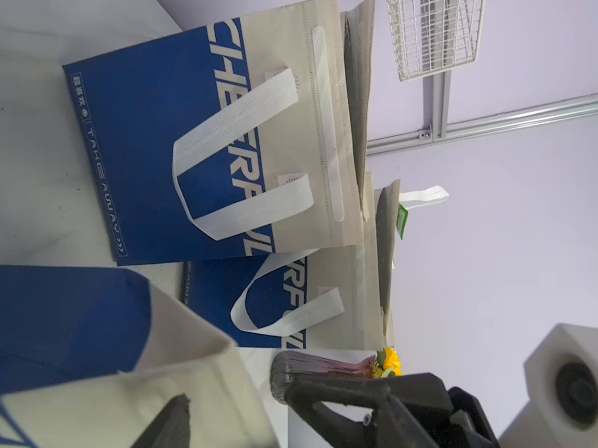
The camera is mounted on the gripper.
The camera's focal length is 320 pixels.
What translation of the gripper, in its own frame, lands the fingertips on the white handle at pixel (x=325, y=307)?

Right 43 mm, down 143 mm, forward 223 mm

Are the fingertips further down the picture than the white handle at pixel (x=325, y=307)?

Yes

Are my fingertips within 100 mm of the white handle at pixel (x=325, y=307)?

No

